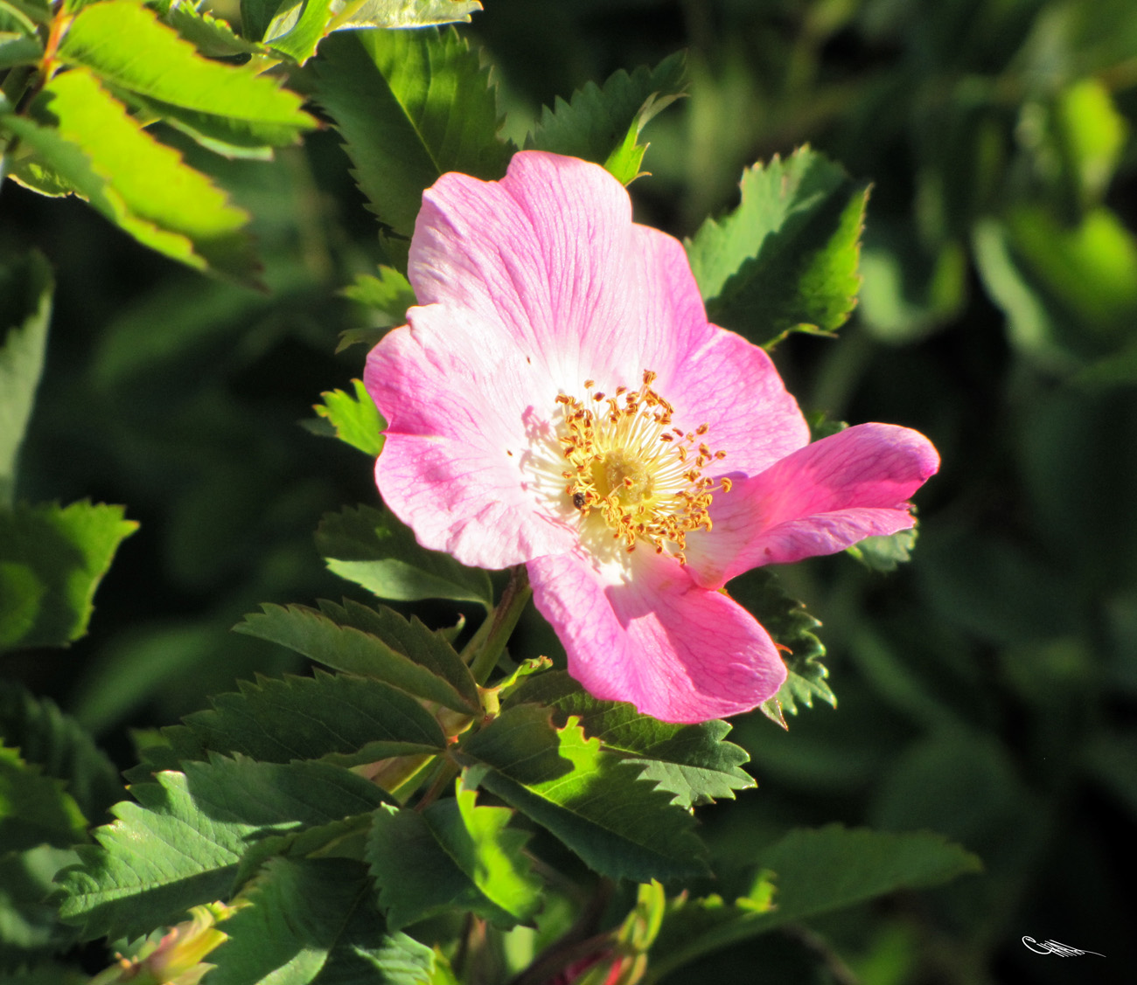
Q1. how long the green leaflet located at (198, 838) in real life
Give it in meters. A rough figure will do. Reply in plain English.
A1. 0.02 m or so.

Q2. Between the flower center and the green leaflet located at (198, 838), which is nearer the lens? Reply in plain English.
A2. The green leaflet is nearer.

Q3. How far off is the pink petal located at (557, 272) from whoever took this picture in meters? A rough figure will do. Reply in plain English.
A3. I'd say 0.15 m.

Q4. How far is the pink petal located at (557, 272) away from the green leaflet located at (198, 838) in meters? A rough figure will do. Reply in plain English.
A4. 0.05 m

